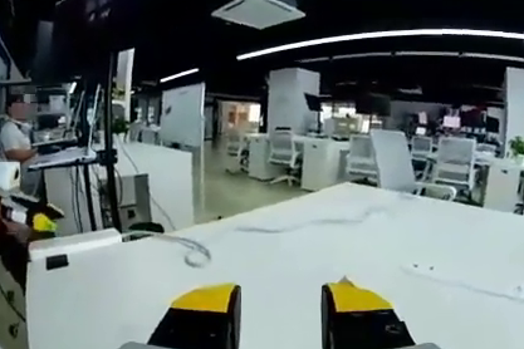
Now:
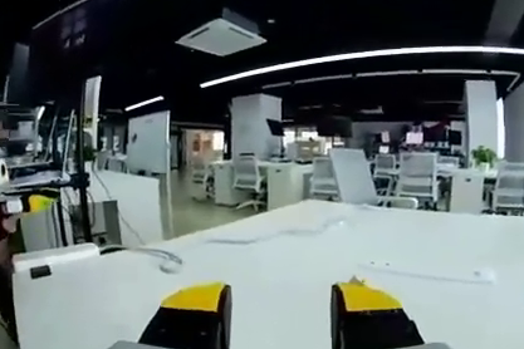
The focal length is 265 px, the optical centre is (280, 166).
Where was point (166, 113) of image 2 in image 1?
[201, 85]
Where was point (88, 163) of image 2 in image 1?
[120, 136]
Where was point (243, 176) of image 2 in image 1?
[278, 150]
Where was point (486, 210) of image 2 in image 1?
[520, 204]
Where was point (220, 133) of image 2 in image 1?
[256, 106]
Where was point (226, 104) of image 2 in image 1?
[263, 77]
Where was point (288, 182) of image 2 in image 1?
[324, 159]
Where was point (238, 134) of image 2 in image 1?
[274, 107]
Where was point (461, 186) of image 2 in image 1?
[498, 177]
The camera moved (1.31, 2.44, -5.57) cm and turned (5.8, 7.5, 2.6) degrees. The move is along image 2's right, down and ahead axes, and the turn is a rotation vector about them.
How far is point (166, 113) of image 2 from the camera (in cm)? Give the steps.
Match in image 1: (201, 85)
Lens distortion: too large to triangulate
Depth by eye ≈ 230.4 cm
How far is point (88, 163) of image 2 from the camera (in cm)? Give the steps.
Match in image 1: (120, 136)
Lens distortion: too large to triangulate
Depth by eye ≈ 254.0 cm
